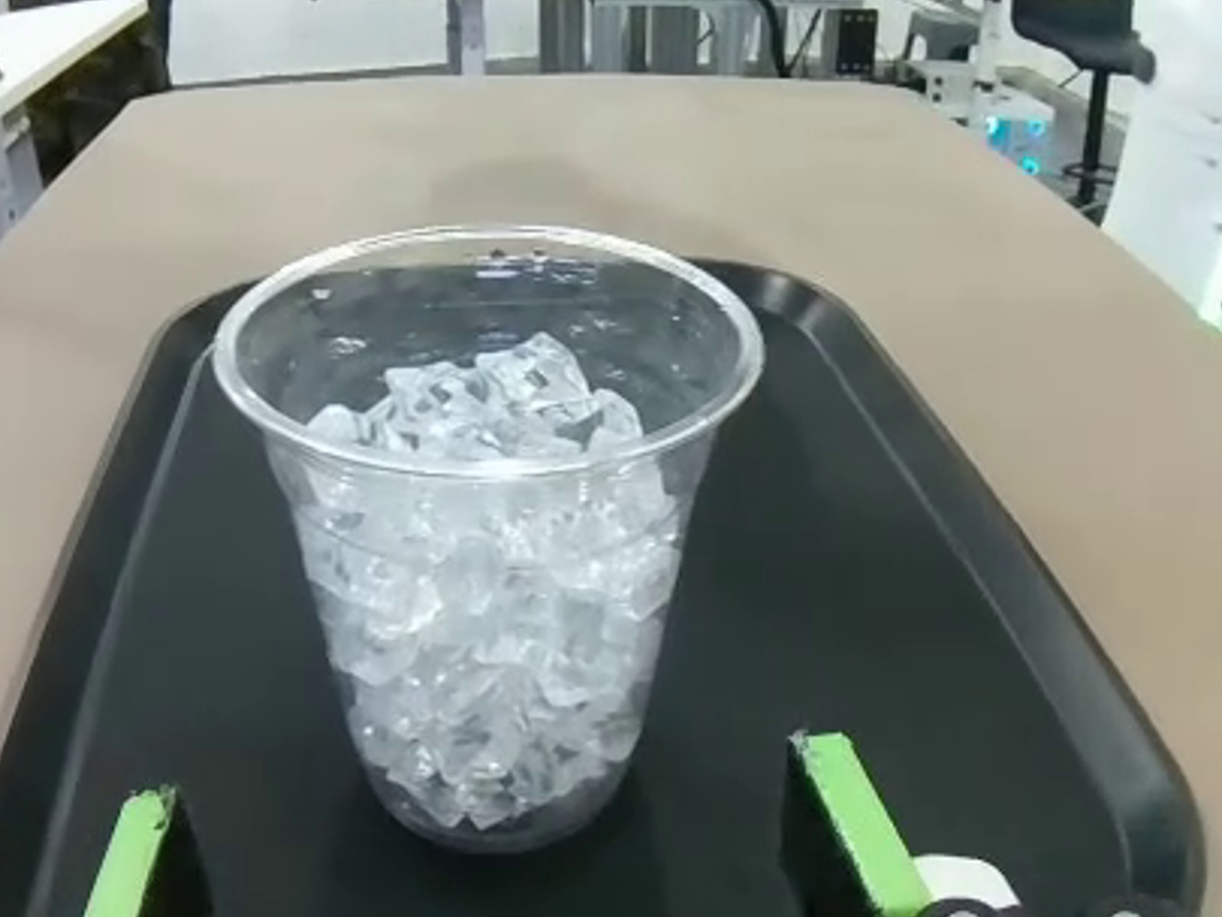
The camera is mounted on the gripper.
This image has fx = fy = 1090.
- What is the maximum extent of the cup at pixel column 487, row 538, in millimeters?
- Around 111 millimeters, longest side.
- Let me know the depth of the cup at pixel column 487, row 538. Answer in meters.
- Close to 0.166 meters.
